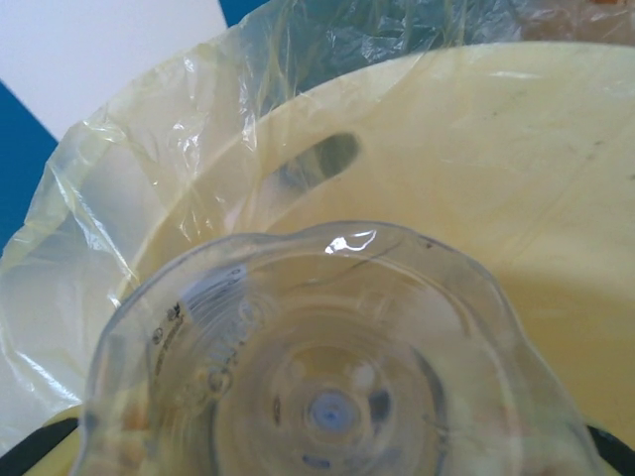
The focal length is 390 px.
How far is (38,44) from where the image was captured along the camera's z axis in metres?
0.19

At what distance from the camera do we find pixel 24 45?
0.19 metres

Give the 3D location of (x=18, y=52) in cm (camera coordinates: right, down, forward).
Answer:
(-14.7, -9.2, 19.2)

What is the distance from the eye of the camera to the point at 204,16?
190mm

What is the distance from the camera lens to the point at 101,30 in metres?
0.19

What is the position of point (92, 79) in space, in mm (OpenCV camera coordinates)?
(-121, -86, 209)

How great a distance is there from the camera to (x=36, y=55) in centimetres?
19.4

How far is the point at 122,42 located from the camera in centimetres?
19.4

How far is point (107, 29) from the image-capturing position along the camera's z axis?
0.19 meters

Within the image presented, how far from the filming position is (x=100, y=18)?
184mm

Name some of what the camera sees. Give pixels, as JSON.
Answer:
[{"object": "clear bottle", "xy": [327, 397]}, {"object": "loose liner", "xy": [119, 198]}]
